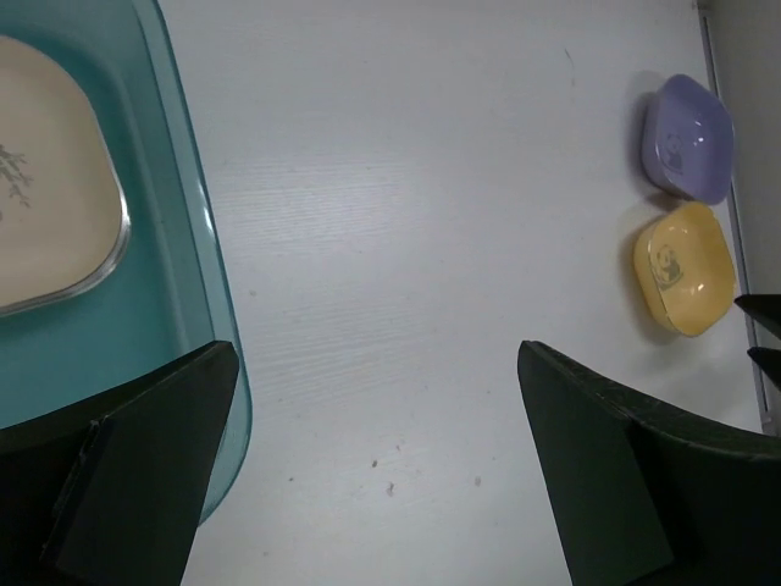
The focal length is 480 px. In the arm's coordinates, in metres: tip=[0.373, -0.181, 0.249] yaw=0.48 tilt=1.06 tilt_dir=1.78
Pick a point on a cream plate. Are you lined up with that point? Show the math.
Cream plate: pixel (49, 183)
Going straight down, the gripper lands at: (251, 353)
Gap right in the image ≈ -0.125 m
Gap up in the image ≈ 0.098 m
Image right, in the arm's axes = (cos(yaw), sin(yaw)) = (cos(0.48), sin(0.48)) = (0.887, 0.462)
Image up, in the arm's axes = (-sin(yaw), cos(yaw)) = (-0.462, 0.887)
Move = gap right · image right + gap up · image up = -0.125 · (0.887, 0.462) + 0.098 · (-0.462, 0.887) = (-0.156, 0.029) m
Goal = tip + move = (0.373, -0.181) + (-0.156, 0.029) = (0.217, -0.152) m
Distance to move = √((-0.156)² + 0.029²) = 0.159 m
Lined up (within 0.02 m)? 0.159 ≥ 0.02, so no
